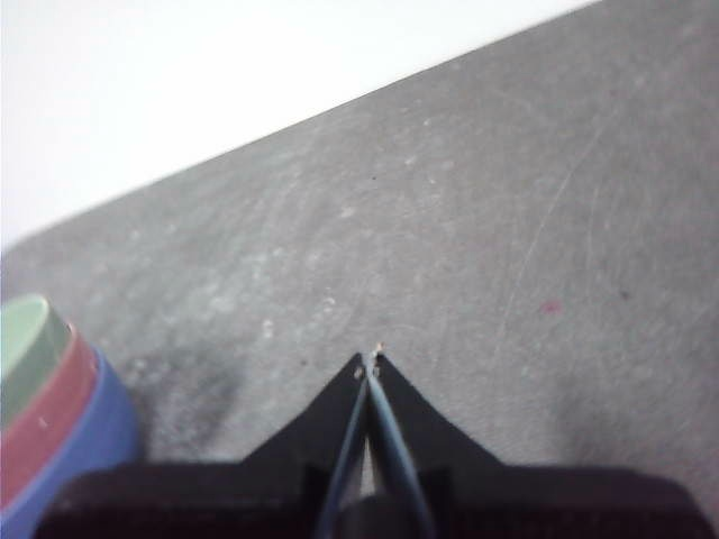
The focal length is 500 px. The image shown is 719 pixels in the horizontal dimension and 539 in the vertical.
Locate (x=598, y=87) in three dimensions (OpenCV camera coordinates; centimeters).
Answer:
(20.5, -16.2, 45.4)

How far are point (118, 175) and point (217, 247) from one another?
0.43 meters

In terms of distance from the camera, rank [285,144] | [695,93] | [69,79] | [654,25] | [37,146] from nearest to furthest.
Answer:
[695,93] < [654,25] < [285,144] < [69,79] < [37,146]

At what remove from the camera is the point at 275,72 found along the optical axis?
739 millimetres

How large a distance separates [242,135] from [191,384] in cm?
52.5

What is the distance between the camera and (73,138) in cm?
82.2

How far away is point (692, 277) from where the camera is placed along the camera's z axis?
0.26 meters

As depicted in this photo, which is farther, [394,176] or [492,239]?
[394,176]

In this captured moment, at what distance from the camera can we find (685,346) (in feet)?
0.76

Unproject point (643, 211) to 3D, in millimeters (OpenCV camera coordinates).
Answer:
(167, -34, 309)

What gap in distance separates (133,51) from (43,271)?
0.34 metres

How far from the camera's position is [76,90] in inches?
30.46

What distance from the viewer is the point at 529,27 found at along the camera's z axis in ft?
2.16

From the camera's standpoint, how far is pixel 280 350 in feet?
1.16

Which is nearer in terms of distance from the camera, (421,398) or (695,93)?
(421,398)

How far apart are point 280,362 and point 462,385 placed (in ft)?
0.44

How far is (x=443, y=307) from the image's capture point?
1.050 feet

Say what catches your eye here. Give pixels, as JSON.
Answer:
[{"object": "green bowl", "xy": [25, 338]}]
